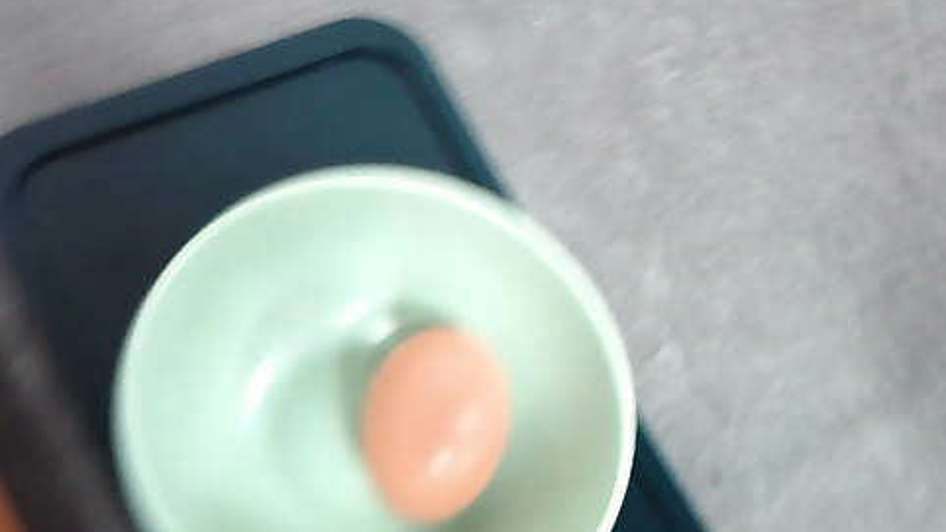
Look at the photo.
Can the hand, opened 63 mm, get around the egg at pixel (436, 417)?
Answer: yes
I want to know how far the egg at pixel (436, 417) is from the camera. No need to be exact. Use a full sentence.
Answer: Looking through the camera, the egg at pixel (436, 417) is about 285 mm away.
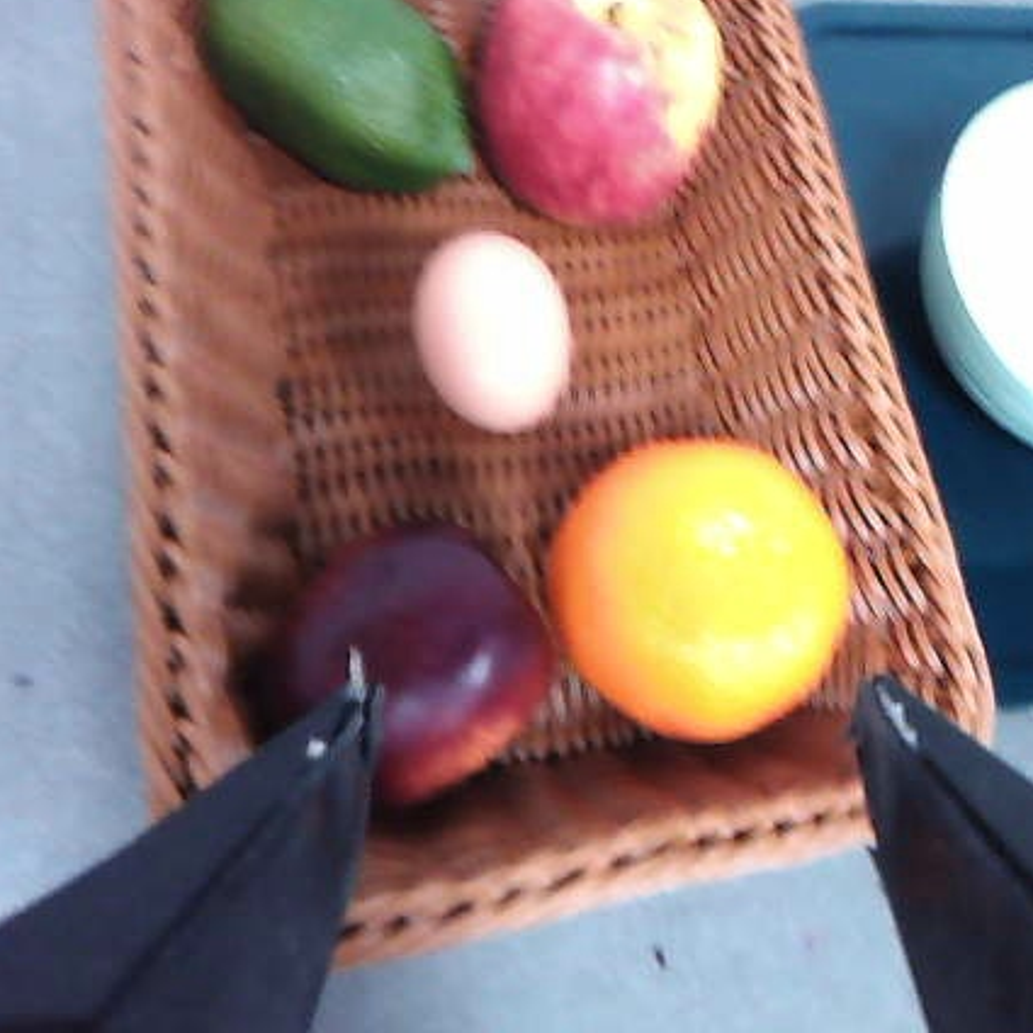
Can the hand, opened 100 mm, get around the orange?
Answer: yes
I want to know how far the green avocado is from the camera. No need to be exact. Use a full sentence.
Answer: Looking through the camera, the green avocado is about 301 mm away.
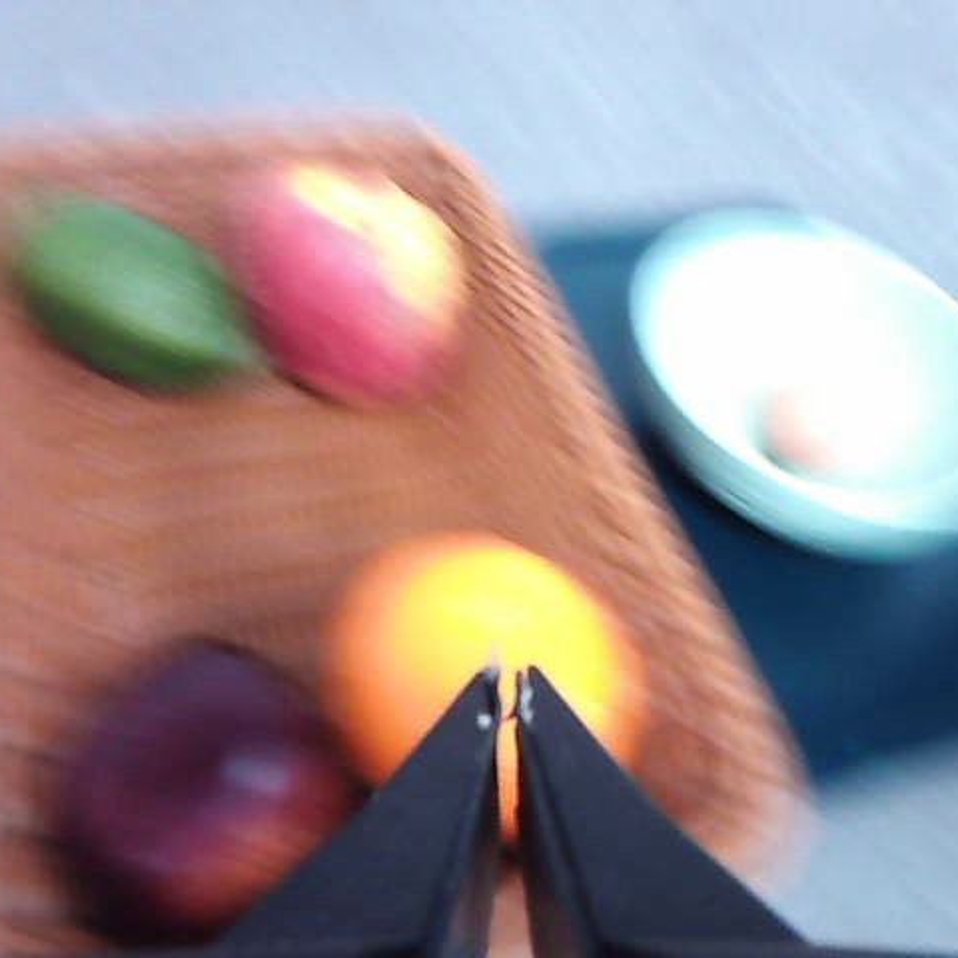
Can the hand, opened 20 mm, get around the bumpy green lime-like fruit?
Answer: no
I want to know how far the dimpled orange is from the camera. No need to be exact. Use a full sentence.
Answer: Looking through the camera, the dimpled orange is about 233 mm away.
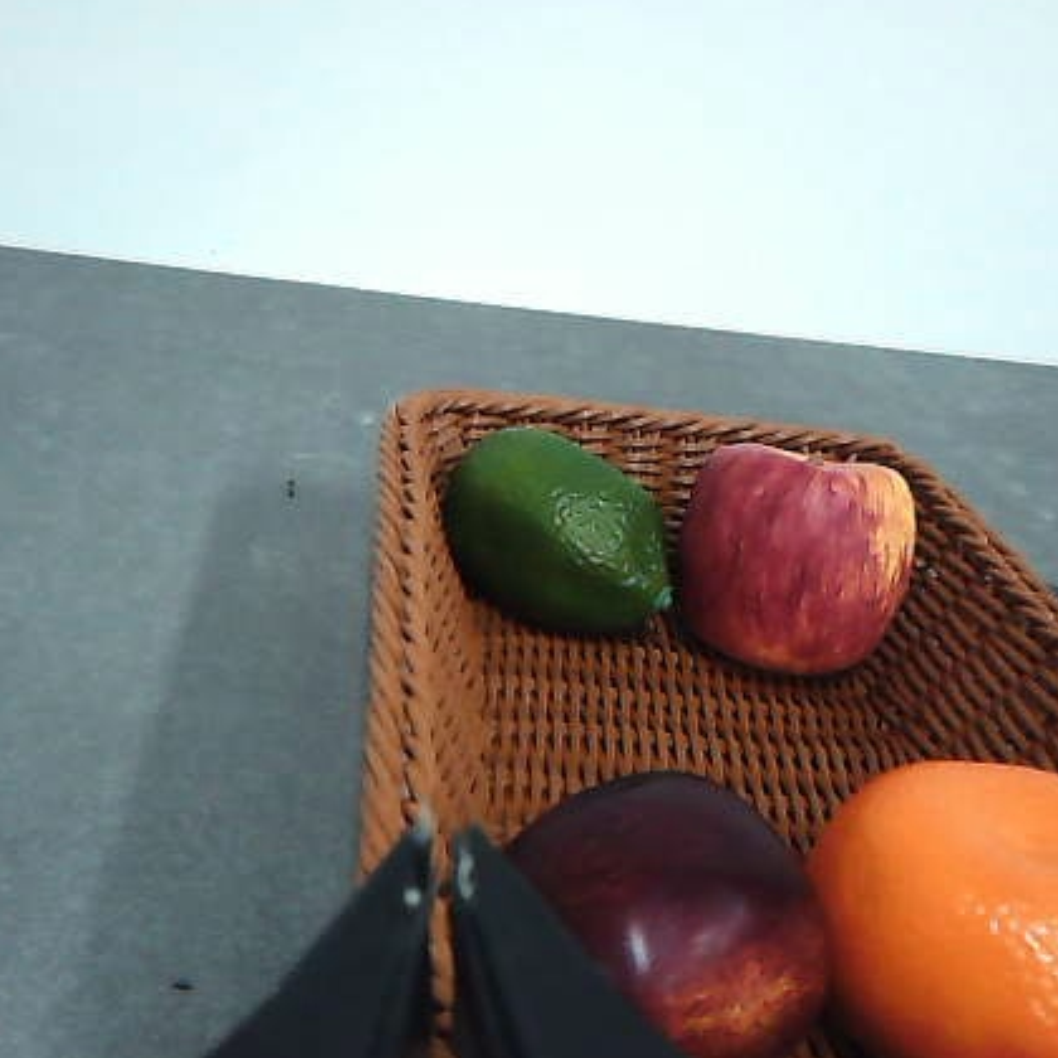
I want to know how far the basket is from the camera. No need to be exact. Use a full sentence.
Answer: Looking through the camera, the basket is about 340 mm away.
